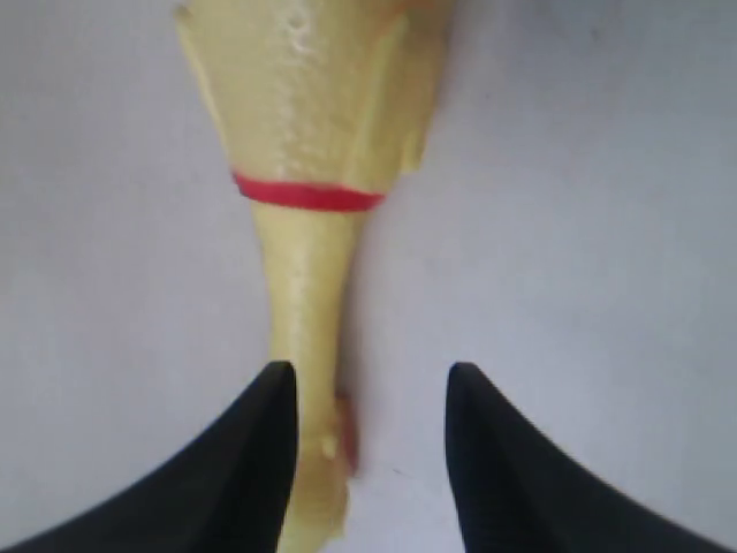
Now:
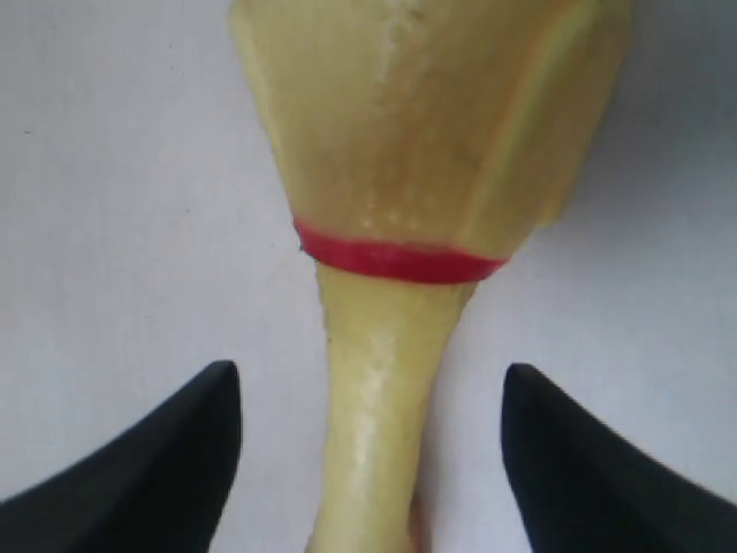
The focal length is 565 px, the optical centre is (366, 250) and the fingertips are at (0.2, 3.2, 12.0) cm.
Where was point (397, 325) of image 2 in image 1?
[308, 244]
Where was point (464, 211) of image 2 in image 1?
[345, 161]
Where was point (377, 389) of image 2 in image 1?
[298, 291]
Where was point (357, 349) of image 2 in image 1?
[281, 262]
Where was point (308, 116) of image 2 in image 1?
[235, 96]
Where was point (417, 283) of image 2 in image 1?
[319, 213]
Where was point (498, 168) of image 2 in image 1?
[364, 131]
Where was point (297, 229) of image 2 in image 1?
[233, 176]
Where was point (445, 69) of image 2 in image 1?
[322, 65]
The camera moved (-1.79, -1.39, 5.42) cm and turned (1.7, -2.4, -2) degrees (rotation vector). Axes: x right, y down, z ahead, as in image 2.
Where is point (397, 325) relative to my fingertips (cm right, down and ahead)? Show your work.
Match in image 1: (308, 244)
Lens distortion: small
Corrected for the turn = (308, 244) rotated by (-1.7, 2.4, 2) degrees = (332, 259)
Parallax in y = 259 - 325 = -66 px
Pixels from centre = 259 - 250 = 9 px
Depth = (focal length * move down - pixels from centre * move ahead) / parallax = (565 * (-1.39) - 9 * 5.42) / (-66) = (-785.35 - 48.78) / (-66) = -834.13 / (-66) = 12.6 cm
Right of the camera = (x - centre x) * depth / focal length = (397 - 366) * 12.6 / 565 = 0.7 cm
Down from the camera = (y - centre y) * depth / focal length = (325 - 250) * 12.6 / 565 = 1.7 cm
From the fingertips = (right, down, depth) - fingertips = (0.7, 1.7, 12.6) - (0.2, 3.2, 12.0) = (0.5, -1.5, 0.6) cm
Between the fingers? maybe
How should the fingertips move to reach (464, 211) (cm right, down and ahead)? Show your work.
Match in image 1: (345, 161)
Lens distortion: small
Corrected for the turn = (345, 161) rotated by (-1.7, 2.4, 2) degrees = (372, 178)
Parallax in x = 372 - 464 = -92 px
Pixels from centre = 372 - 366 = 6 px
Depth = (focal length * move right - pixels from centre * move ahead) / parallax = (565 * (-1.79) - 6 * 5.42) / (-92) = (-1011.35 - 32.52) / (-92) = -1043.87 / (-92) = 11.3 cm
Right of the camera = (x - centre x) * depth / focal length = (464 - 366) * 11.3 / 565 = 2.0 cm
Down from the camera = (y - centre y) * depth / focal length = (211 - 250) * 11.3 / 565 = -0.8 cm
From the fingertips = (right, down, depth) - fingertips = (2.0, -0.8, 11.3) - (0.2, 3.2, 12.0) = (1.8, -4.0, -0.7) cm
Between the fingers? no
